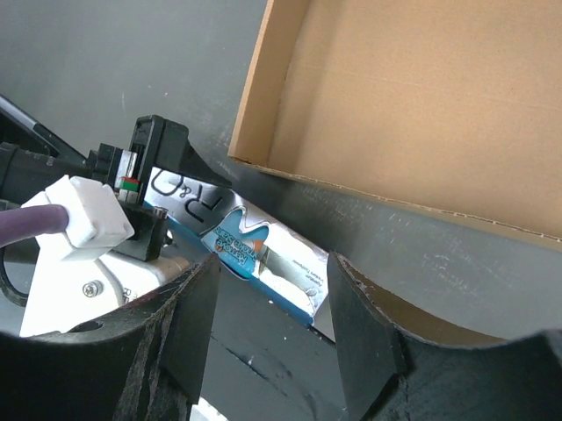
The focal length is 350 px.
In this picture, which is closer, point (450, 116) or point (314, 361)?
point (450, 116)

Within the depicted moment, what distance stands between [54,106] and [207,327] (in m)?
0.370

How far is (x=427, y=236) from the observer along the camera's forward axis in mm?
270

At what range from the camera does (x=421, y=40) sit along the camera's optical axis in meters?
0.273

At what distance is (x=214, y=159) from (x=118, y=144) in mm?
111

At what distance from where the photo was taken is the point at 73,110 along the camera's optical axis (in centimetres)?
36.7

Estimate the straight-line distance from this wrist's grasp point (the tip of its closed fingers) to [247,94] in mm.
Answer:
145

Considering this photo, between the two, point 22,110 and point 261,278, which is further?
point 22,110

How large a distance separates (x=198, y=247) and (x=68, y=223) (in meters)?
0.179

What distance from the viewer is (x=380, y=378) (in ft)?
0.245

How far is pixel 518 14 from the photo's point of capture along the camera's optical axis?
0.255 meters

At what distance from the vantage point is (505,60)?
10.10 inches

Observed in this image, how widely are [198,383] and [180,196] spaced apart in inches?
7.47

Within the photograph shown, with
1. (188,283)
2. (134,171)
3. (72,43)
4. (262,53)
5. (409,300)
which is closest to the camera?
(188,283)

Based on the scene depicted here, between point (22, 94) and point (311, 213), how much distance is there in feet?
1.185

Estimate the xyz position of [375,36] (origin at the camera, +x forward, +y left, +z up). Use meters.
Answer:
(0.283, -0.078, 0.147)

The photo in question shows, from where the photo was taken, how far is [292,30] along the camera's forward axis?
28.7 cm

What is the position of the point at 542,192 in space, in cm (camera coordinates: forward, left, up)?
(24.8, -19.0, 1.5)

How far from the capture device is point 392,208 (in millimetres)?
277

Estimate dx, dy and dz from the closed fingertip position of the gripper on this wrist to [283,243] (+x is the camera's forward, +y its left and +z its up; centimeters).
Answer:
(10.9, -0.5, -0.2)

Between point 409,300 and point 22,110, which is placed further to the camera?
point 22,110

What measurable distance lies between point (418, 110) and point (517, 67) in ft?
0.247

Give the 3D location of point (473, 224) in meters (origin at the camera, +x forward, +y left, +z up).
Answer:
(0.244, -0.138, -0.008)

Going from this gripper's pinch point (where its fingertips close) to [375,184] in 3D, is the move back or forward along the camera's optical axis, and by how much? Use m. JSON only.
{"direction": "forward", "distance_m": 0.129}

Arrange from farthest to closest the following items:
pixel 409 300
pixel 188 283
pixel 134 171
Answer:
pixel 409 300
pixel 134 171
pixel 188 283

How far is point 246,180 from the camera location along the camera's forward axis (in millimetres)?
311

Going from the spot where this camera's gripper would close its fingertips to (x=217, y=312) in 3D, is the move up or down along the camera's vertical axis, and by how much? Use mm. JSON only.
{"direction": "down", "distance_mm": 70}
